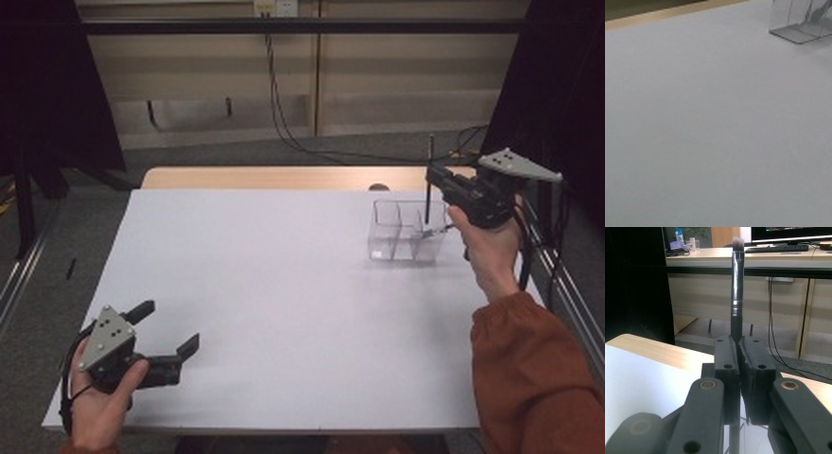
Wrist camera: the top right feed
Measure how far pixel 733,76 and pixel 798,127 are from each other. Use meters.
roughly 0.102 m

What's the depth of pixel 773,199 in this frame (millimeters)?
roughly 220 mm

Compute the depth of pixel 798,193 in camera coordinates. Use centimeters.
roughly 22.6 cm

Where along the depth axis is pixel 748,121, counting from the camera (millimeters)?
roughly 291 mm

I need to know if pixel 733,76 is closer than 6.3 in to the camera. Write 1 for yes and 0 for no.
0

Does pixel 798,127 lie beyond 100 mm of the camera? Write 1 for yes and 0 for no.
1

